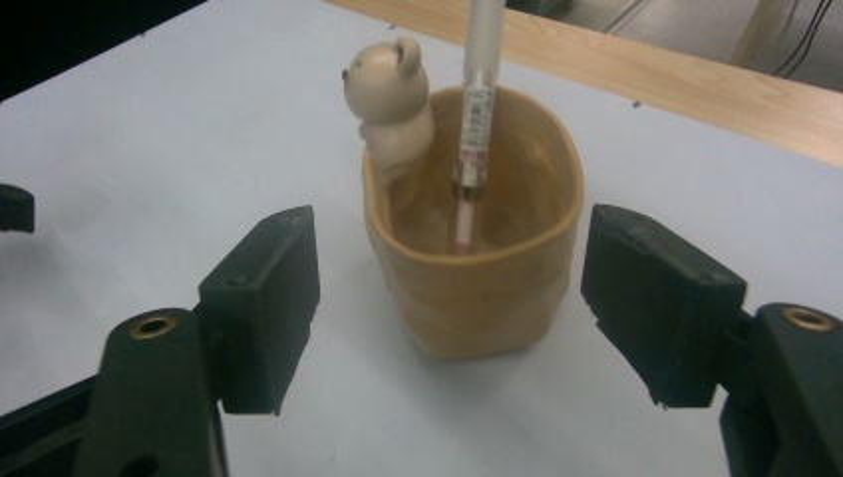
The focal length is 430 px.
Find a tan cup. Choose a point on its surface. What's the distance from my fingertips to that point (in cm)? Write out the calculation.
Where the fingertips would meet: at (454, 271), depth ≈ 11.2 cm
Tan cup: at (478, 301), depth ≈ 12.7 cm
Ahead = object depth − fingertip depth = 12.7 − 11.2 = 1.5 cm
Right of the fingertips ≈ 0.8 cm
Down from the fingertips ≈ 1.0 cm
Straight-line distance = √(ahead² + right² + down²) = √(1.5² + 0.8² + 1.0²) = 2.0 cm
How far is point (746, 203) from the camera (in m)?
0.20
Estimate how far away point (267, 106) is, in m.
0.30
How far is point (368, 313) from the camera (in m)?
0.19
